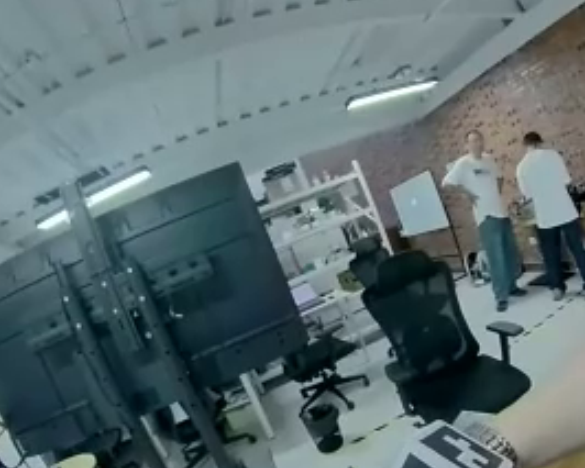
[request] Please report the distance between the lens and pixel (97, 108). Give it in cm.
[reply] Looks like 242.2 centimeters.
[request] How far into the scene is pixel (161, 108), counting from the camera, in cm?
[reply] Its depth is about 293.3 centimeters.
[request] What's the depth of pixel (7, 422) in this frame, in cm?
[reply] 83.9 centimeters.
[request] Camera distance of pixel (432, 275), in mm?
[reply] 1754 millimeters from the camera.
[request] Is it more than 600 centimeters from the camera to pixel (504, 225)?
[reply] nope
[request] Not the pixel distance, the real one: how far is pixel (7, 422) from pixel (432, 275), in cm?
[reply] They're about 209.4 centimeters apart.
